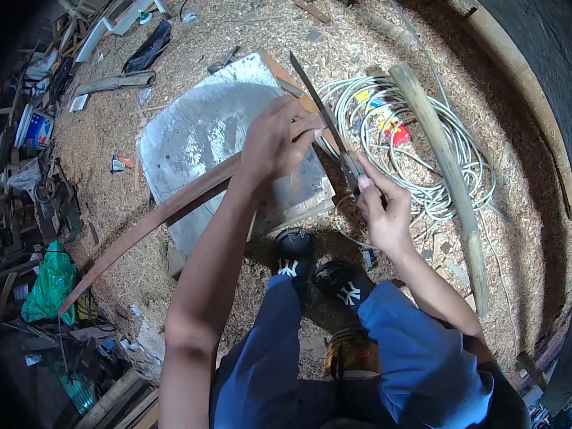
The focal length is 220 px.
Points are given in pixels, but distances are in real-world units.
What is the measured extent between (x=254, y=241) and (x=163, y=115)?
1.314ft

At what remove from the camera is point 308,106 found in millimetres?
520

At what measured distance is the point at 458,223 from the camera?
0.456 m

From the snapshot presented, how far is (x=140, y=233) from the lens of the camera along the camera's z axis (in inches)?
14.84

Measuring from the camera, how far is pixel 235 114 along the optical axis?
350 mm

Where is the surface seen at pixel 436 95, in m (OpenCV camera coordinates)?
(0.384, -0.322, 0.416)

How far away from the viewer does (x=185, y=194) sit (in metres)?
0.360

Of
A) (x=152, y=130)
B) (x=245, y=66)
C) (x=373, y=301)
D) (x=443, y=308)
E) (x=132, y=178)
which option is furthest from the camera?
(x=132, y=178)

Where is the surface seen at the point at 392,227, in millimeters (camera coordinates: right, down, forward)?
(137, 16, 263)

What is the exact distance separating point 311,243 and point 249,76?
413 mm

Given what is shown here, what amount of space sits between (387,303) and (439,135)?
379mm

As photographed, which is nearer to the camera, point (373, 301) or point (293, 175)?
point (293, 175)

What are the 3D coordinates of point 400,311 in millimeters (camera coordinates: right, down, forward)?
(208, 179, 338)

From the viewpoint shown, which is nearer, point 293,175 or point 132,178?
point 293,175

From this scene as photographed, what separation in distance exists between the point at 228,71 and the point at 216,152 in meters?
0.159

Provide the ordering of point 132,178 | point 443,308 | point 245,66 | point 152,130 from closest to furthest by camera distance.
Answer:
point 443,308 < point 245,66 < point 152,130 < point 132,178

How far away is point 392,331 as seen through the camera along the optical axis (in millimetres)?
301

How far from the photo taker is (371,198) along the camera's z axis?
272 millimetres

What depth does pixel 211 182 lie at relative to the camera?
13.88 inches

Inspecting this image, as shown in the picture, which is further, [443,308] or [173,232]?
[173,232]

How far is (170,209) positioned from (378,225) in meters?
0.348

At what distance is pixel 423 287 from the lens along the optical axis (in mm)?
270

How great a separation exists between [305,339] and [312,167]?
569 mm
